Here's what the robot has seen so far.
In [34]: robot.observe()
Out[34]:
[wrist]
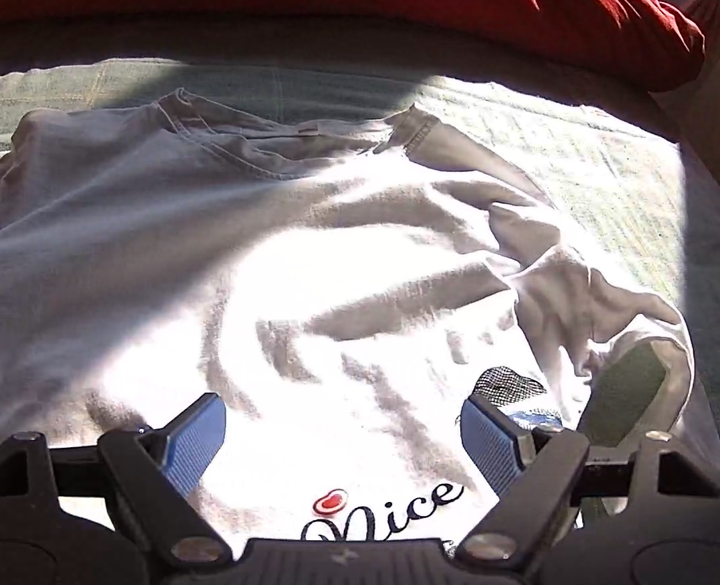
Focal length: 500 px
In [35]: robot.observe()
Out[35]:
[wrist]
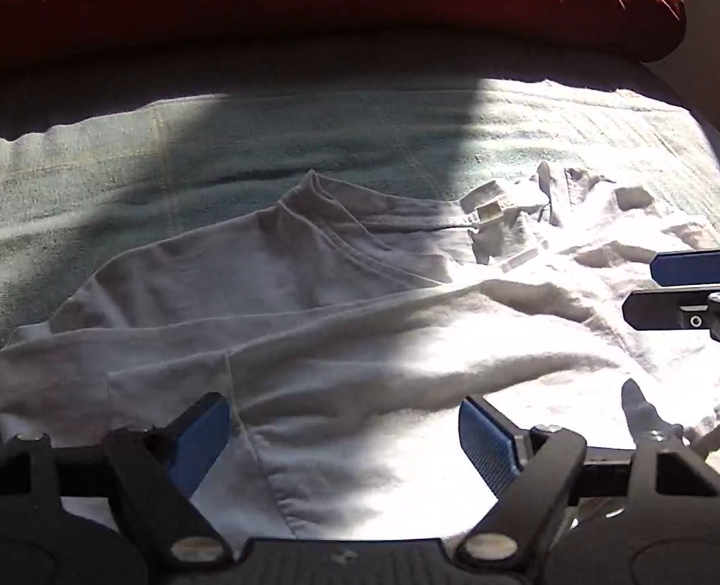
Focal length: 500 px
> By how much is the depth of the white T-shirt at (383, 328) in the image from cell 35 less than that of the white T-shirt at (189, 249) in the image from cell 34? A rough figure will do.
60 mm.
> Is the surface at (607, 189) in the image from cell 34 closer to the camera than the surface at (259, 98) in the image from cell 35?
No.
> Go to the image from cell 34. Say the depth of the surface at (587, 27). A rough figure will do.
~546 mm.
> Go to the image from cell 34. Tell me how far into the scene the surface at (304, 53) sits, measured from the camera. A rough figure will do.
~437 mm.
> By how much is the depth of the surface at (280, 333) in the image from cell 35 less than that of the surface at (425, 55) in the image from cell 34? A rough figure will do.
280 mm.
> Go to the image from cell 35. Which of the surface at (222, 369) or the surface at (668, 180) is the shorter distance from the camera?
The surface at (222, 369).
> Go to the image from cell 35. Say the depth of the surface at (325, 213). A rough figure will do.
~260 mm.
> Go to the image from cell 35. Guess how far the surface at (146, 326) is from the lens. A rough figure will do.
~199 mm.
